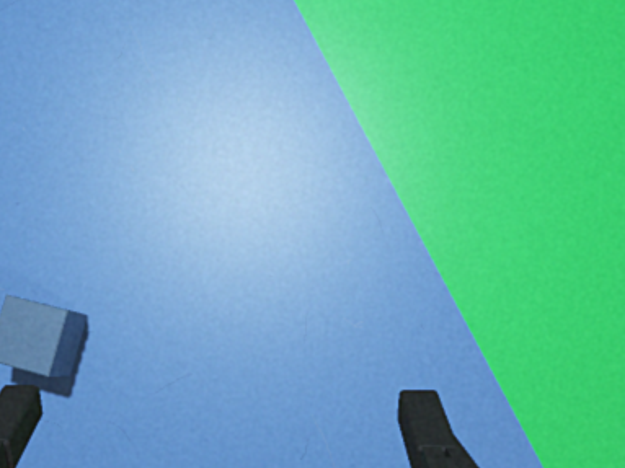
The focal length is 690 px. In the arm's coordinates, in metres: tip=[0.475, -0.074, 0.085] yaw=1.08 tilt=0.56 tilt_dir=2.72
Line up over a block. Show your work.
Block: pixel (36, 336)
Spot straight below the gripper: (257, 384)
Error right in the picture ≈ -0.075 m
Error up in the picture ≈ 0.015 m
Picture right, in the arm's axes = (cos(yaw), sin(yaw)) = (cos(1.08), sin(1.08)) = (0.471, 0.882)
Picture up, in the arm's axes = (-sin(yaw), cos(yaw)) = (-0.882, 0.471)
Move = error right · picture right + error up · picture up = -0.075 · (0.471, 0.882) + 0.015 · (-0.882, 0.471) = (-0.049, -0.059) m
Goal = tip + move = (0.475, -0.074) + (-0.049, -0.059) = (0.426, -0.133) m
Distance to move = √((-0.049)² + (-0.059)²) = 0.077 m
Lined up before moving (within 0.02 m)? 0.077 ≥ 0.02, so no
